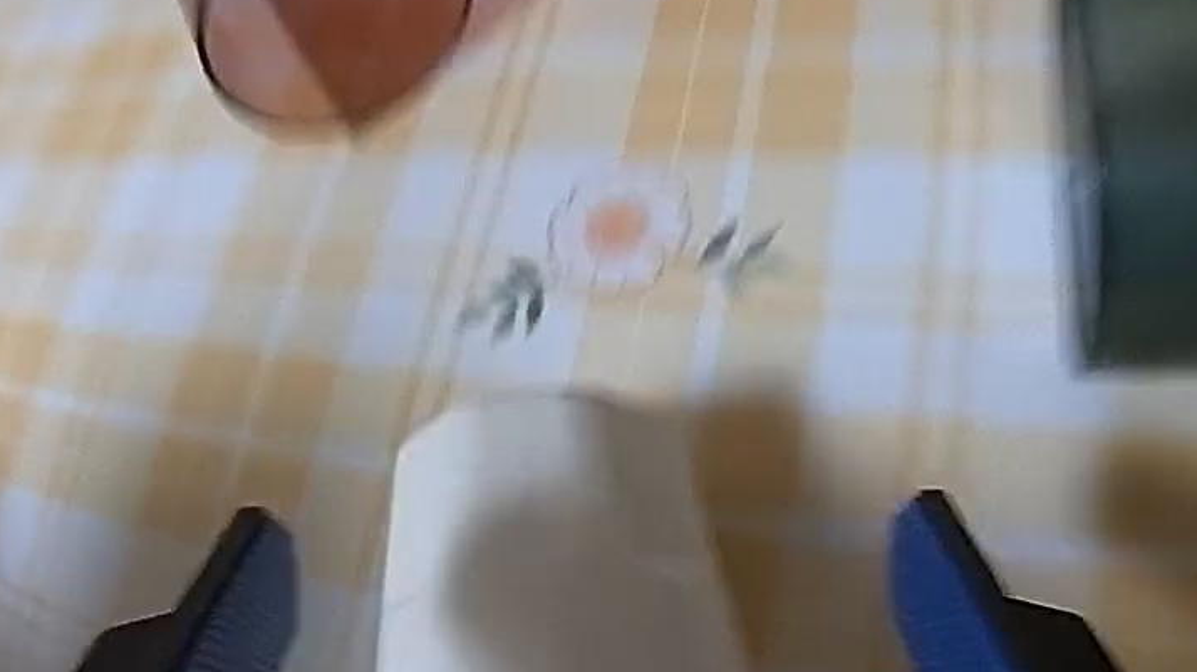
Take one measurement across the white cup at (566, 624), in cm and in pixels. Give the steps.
True size ≈ 5.1 cm
Edges: (377, 642), (729, 609)
Apparent size = √((729 − 377)² + (642 − 609)²) = 354 px
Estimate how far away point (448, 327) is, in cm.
22.7
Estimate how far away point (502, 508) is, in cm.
14.4
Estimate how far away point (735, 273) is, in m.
0.21
